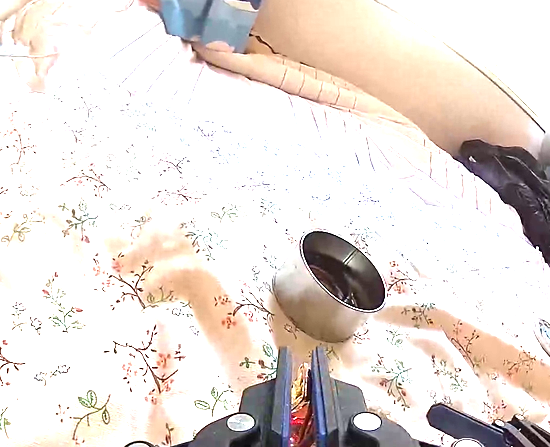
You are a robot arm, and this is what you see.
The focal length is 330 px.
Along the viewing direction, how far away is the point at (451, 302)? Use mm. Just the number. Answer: 376
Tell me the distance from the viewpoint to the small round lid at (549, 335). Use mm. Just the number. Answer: 426
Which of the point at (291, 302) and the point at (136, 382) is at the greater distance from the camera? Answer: point at (291, 302)
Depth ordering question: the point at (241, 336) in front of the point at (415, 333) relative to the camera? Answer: yes
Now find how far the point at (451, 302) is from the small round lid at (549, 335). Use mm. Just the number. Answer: 292
